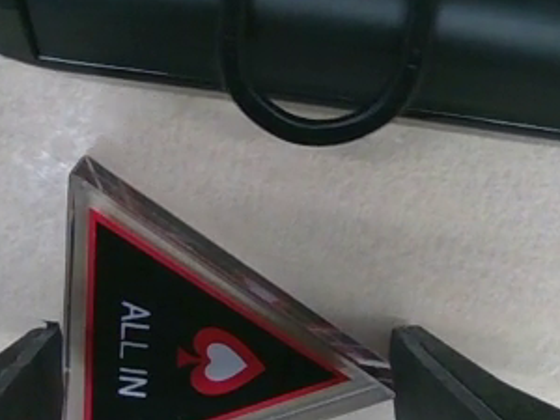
How far does the point at (167, 409) lie from the point of view of this shot? -> 153 mm
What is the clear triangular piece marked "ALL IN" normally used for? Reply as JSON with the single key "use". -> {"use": "showing that a player has bet all their chips in a poker game"}
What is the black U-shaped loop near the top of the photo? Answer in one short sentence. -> It is a handle on a black case.
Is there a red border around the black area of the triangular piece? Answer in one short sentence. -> Yes, the black area has a red border.
